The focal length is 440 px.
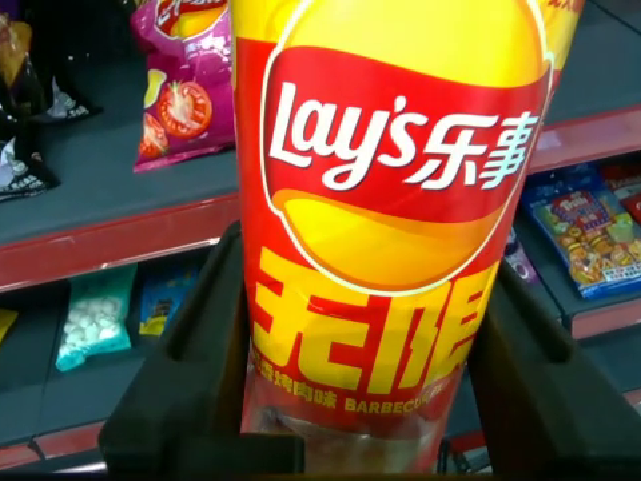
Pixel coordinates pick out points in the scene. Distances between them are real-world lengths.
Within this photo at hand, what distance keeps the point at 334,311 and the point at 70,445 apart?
0.804 m

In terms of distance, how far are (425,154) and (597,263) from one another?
0.800 m

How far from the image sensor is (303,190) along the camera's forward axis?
0.079 meters

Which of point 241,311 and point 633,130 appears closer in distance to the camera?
point 241,311

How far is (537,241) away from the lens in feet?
2.606

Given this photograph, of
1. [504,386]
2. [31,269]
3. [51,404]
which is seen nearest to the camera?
[504,386]

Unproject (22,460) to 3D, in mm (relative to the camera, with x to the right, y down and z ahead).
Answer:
(-492, 363, 705)

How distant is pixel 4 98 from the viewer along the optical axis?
398 millimetres

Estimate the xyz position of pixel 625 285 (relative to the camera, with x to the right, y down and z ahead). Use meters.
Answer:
(0.512, 0.075, 0.718)

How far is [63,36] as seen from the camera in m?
0.515

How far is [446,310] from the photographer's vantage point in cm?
9.0

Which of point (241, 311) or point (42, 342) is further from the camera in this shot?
point (42, 342)

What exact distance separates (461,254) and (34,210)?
0.416m

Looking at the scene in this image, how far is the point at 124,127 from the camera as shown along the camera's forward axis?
460 mm

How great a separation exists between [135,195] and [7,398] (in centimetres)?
59.3

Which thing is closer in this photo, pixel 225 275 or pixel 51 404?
pixel 225 275

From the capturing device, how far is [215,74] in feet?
1.184

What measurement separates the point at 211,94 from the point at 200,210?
9.9cm

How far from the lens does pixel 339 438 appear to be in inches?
4.18

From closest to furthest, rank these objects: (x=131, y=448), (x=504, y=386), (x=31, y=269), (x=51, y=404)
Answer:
(x=131, y=448)
(x=504, y=386)
(x=31, y=269)
(x=51, y=404)

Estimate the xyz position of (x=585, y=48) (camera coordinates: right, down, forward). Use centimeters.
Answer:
(26.3, -18.9, 42.7)

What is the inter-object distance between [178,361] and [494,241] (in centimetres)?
6.9

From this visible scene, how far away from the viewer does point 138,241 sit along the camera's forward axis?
0.370 m
